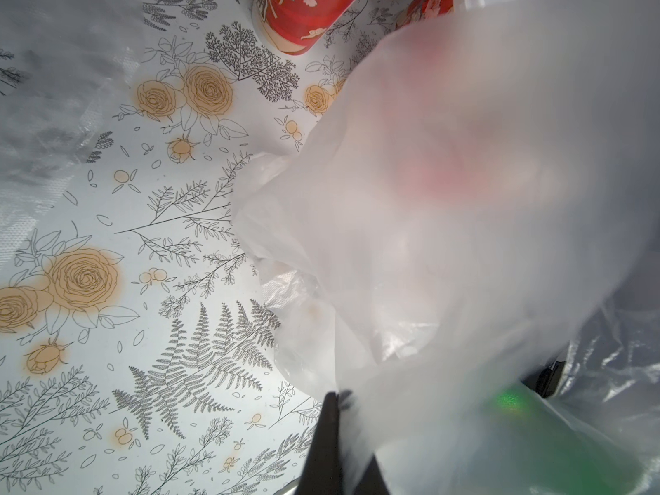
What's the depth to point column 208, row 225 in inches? Depth: 9.9 inches.
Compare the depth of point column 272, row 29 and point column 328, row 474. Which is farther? point column 272, row 29
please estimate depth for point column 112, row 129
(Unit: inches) Estimated at 8.5 inches.
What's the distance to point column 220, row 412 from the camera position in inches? Roughly 10.4 inches.
